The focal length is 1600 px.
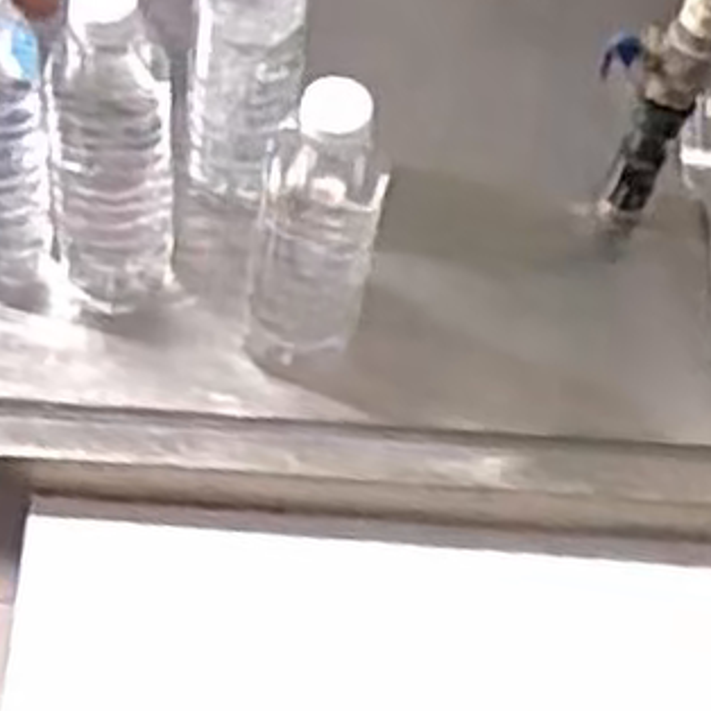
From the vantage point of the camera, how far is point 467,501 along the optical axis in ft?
2.769

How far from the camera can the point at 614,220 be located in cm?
93.6

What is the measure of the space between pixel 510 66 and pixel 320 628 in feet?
1.659

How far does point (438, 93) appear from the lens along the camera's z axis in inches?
47.57

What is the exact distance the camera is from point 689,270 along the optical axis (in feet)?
3.082

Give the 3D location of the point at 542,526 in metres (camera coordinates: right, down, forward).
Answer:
(0.097, 0.090, 0.863)

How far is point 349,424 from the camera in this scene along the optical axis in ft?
2.793

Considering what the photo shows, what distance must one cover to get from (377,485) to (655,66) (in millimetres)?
259

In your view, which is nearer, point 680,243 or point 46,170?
point 46,170

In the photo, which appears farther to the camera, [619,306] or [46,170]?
[619,306]

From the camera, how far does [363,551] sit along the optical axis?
0.864m

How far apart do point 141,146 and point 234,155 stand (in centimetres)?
12.2

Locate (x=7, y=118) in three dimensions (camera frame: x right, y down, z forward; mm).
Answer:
(-169, -115, 762)

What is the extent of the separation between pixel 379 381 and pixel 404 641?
0.143 meters

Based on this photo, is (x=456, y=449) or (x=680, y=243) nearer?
(x=456, y=449)

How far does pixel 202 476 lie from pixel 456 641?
0.596 feet

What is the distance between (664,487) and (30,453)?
0.322 meters

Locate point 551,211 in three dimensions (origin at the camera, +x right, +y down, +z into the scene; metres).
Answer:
(0.113, -0.084, 0.944)

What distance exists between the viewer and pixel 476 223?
954 millimetres

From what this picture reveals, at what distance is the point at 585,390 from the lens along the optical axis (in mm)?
875

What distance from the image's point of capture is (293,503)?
84.9cm
